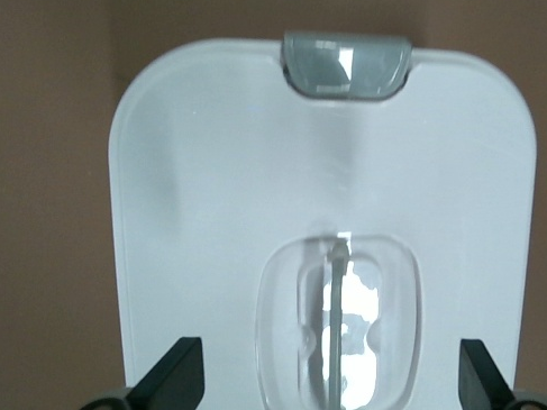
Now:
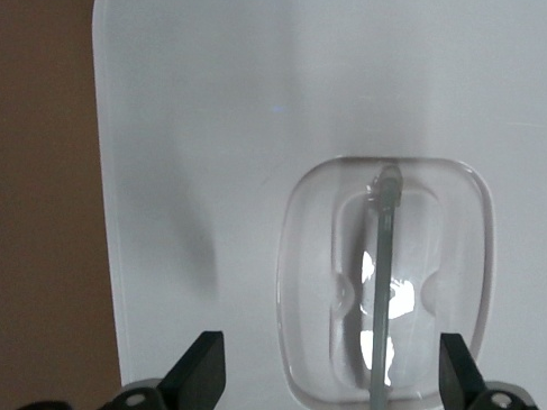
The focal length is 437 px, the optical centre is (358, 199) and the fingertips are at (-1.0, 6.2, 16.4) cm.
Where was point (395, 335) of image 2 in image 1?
[347, 369]
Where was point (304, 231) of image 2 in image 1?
[276, 294]
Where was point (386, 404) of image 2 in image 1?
out of view
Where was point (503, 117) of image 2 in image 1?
[424, 202]
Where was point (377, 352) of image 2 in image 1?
[333, 382]
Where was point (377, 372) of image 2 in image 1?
[334, 397]
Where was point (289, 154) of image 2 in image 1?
[263, 237]
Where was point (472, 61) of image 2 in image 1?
[398, 163]
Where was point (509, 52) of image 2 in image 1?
[425, 155]
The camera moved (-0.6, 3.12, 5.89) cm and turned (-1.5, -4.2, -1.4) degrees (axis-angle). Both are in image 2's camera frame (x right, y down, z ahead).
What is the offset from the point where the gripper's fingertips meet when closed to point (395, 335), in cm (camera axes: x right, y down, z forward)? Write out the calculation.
Match in image 1: (347, 369)
Lens distortion: small
Corrected for the turn = (347, 369) rotated by (1.5, 4.2, 1.4) degrees = (375, 356)
Parallax in y = 356 − 335 = 21 px
Pixels from centre = 356 − 199 = 157 px
Depth = (focal length × move down − pixels from centre × move ahead) / parallax = (437 × 3.12 − 157 × 5.89) / 21 = (1363.44 − 924.73) / 21 = 438.71 / 21 = 20.9 cm
Right of the camera = (x − centre x) × depth / focal length = (395 − 358) × 20.9 / 437 = 1.8 cm
Down from the camera = (y − centre y) × depth / focal length = (335 − 199) × 20.9 / 437 = 6.5 cm
Offset = (right, down, depth) − fingertips = (1.8, 6.5, 20.9) − (-1.0, 6.2, 16.4) = (2.8, 0.3, 4.5) cm
Between the fingers? no
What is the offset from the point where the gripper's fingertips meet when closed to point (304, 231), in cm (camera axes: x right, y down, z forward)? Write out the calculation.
Match in image 1: (276, 294)
Lens distortion: small
Corrected for the turn = (276, 294) rotated by (1.5, 4.2, 1.4) degrees = (307, 279)
Parallax in y = 279 − 231 = 48 px
Pixels from centre = 279 − 199 = 80 px
Depth = (focal length × move down − pixels from centre × move ahead) / parallax = (437 × 3.12 − 80 × 5.89) / 48 = (1363.44 − 471.2) / 48 = 892.24 / 48 = 18.6 cm
Right of the camera = (x − centre x) × depth / focal length = (304 − 358) × 18.6 / 437 = -2.3 cm
Down from the camera = (y − centre y) × depth / focal length = (231 − 199) × 18.6 / 437 = 1.4 cm
Offset = (right, down, depth) − fingertips = (-2.3, 1.4, 18.6) − (-1.0, 6.2, 16.4) = (-1.3, -4.8, 2.2) cm
Between the fingers? no
